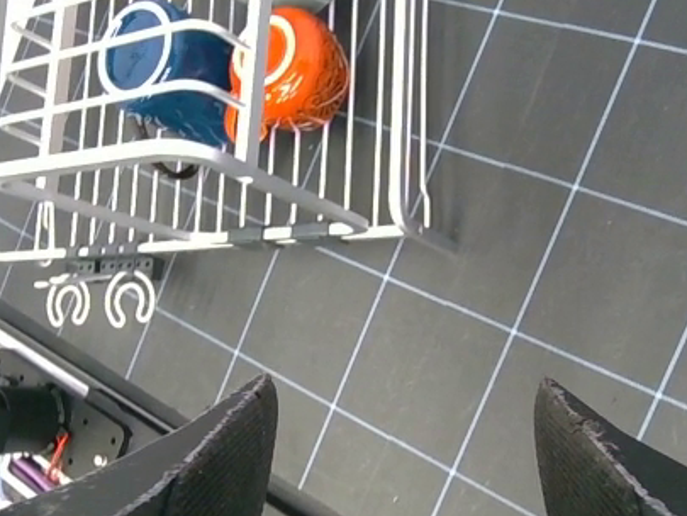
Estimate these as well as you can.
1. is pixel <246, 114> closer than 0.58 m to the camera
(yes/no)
yes
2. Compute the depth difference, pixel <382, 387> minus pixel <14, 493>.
-0.18 m
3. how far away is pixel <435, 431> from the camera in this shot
0.47 m
